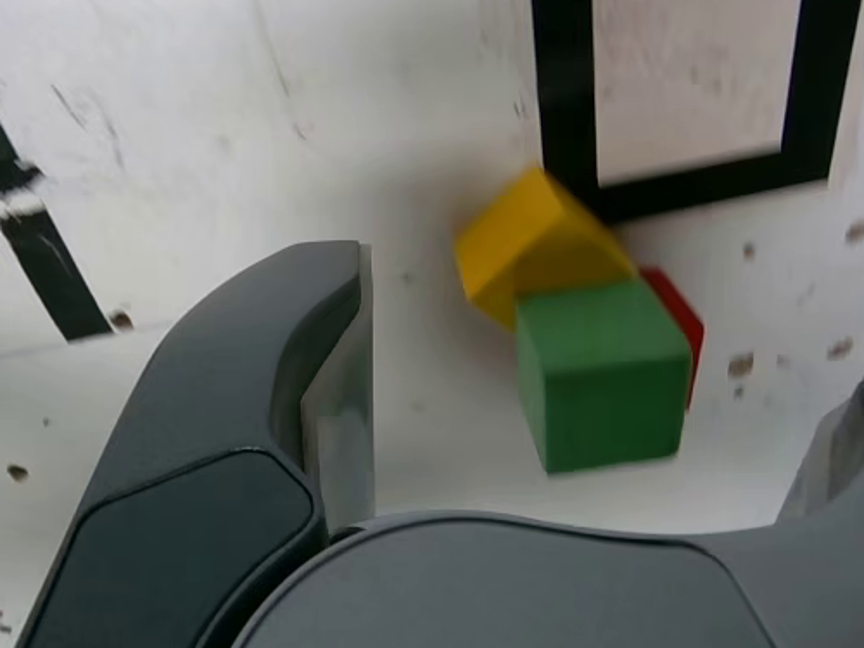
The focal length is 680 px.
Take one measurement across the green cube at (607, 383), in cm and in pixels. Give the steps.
Actual span: about 5.4 cm
Opposite edges: (594, 289), (618, 462)
Span in the image = sqrt((618 - 594)^2 + (462 - 289)^2) = 175 px
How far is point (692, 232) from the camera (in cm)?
24.5
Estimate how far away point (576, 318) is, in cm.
20.6
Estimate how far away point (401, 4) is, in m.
0.201
